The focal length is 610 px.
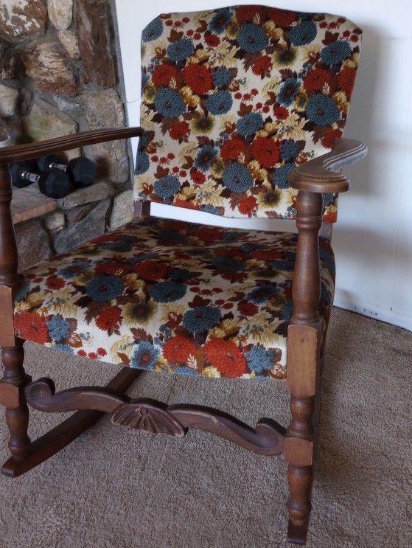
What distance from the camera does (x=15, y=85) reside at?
2.14 meters

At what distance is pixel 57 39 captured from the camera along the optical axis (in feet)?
6.59

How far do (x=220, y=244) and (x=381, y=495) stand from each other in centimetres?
59

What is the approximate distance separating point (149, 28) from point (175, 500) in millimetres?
1051

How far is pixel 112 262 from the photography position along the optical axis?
117 cm

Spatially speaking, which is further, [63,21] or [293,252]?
[63,21]

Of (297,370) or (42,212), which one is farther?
(42,212)

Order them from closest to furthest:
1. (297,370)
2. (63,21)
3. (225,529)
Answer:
(297,370) < (225,529) < (63,21)

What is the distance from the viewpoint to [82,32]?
1951 millimetres

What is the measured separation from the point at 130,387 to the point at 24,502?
392 millimetres

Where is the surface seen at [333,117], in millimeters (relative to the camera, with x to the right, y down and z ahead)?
(269, -330, 1275)

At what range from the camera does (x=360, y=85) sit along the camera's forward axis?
157 centimetres

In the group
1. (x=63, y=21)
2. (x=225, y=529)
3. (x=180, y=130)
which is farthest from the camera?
(x=63, y=21)

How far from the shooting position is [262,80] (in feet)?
4.41

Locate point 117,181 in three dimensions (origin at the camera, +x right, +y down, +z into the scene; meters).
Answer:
(-0.31, -0.33, 2.17)

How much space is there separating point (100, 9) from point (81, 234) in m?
0.75

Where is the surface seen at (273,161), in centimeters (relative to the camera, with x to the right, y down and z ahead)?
(15, -25, 134)

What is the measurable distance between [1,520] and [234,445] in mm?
481

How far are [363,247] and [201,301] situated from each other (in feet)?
2.77

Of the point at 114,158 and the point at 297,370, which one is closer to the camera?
the point at 297,370

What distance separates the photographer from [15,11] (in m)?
2.00

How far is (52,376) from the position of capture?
5.28 feet

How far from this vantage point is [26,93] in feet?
7.05
